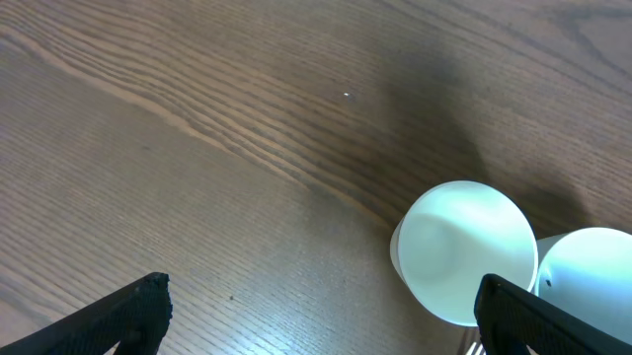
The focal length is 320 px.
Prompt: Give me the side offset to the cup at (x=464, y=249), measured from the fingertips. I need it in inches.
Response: 5 right

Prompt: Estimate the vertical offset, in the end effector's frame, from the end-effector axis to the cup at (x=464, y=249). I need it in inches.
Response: 4 down

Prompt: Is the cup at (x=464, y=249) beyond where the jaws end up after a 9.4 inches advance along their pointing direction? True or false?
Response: False.

